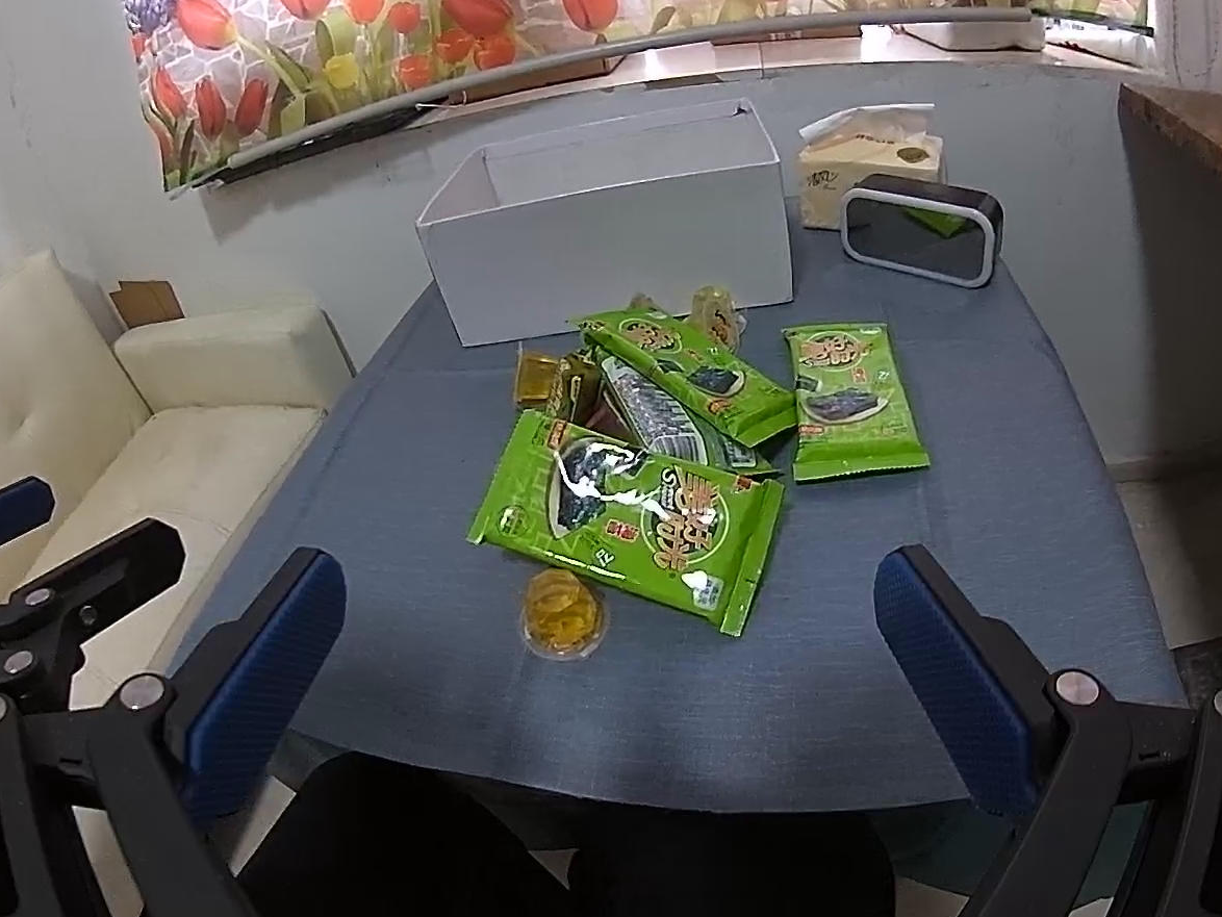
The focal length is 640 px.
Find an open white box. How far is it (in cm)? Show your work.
Location: (615, 224)
Edges: (421, 247), (783, 196)
Size in pixels = √((783 − 421)² + (247 − 196)²) = 366 px
Actual size ≈ 28.4 cm
Distance = focal length × actual size / size in pixels = 640 × 28.4 / 366 = 49.7 cm
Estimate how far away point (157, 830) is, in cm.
4.1
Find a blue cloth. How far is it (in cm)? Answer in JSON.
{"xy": [978, 483], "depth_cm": 31.7}
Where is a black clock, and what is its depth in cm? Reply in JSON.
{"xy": [922, 229], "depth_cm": 46.4}
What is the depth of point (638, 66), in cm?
79.5
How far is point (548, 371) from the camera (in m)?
0.460
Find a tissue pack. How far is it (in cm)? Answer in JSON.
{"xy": [871, 164], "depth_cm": 51.6}
